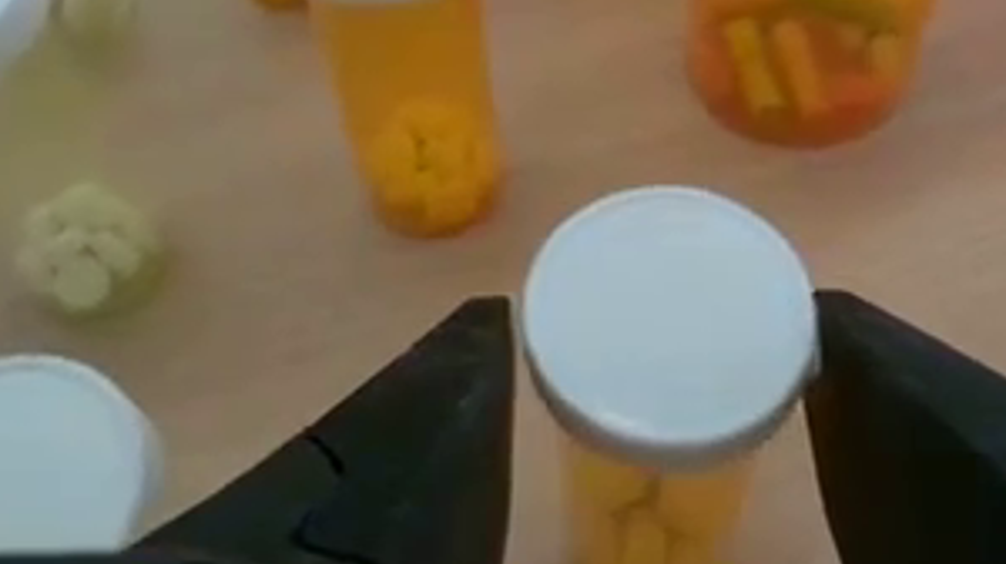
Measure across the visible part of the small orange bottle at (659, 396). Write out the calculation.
Physical size ≈ 2.4 cm
Opposite edges: (553, 422), (817, 358)
Apparent size = √((817 - 553)² + (422 - 358)²) = 272 px
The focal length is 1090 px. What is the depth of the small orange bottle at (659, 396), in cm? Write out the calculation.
Depth = focal length × physical size / apparent size = 1090 × 2.4 / 272 = 9.6 cm
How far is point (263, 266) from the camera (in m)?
0.176
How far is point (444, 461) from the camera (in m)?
0.071
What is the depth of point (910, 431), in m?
0.079
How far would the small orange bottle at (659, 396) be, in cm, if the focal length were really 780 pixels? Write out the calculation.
Depth = focal length × physical size / apparent size = 780 × 2.4 / 272 = 6.9 cm
